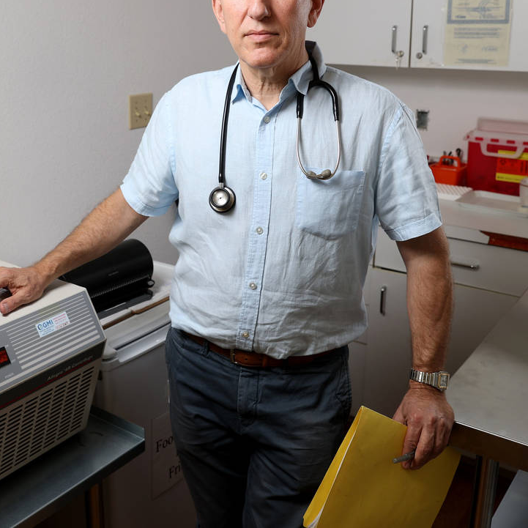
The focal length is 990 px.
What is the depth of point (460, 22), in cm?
275.6
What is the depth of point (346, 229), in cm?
170.9
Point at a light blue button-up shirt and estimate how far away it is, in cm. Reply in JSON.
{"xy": [277, 207], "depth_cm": 170.5}
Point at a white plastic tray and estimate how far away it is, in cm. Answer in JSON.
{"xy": [497, 203], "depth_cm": 284.3}
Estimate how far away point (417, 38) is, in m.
2.854
